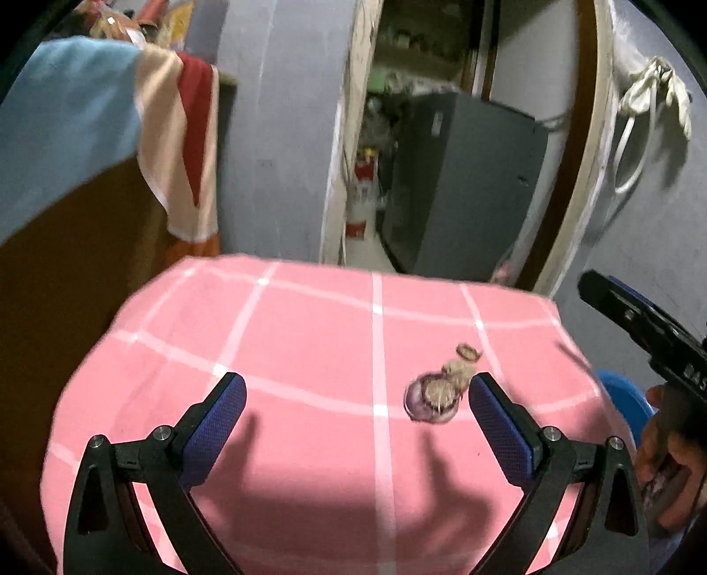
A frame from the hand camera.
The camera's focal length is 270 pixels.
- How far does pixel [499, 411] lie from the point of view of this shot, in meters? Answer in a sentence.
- The distance from the camera to pixel [499, 411] is 0.080 m.
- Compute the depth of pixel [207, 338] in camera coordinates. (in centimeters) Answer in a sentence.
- From where the picture was taken, pixel [207, 338] is about 16.6 cm away.
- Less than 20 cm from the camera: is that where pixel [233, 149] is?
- nope
